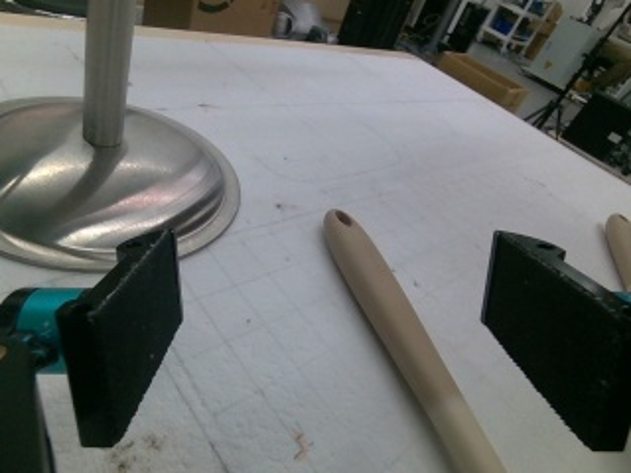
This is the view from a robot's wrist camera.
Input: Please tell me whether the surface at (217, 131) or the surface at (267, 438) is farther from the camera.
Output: the surface at (217, 131)
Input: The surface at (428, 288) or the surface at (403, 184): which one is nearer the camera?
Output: the surface at (428, 288)
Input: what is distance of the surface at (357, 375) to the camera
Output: 18.5 centimetres
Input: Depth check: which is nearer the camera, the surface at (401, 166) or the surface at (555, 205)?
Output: the surface at (401, 166)
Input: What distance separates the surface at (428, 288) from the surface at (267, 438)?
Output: 13.9 centimetres
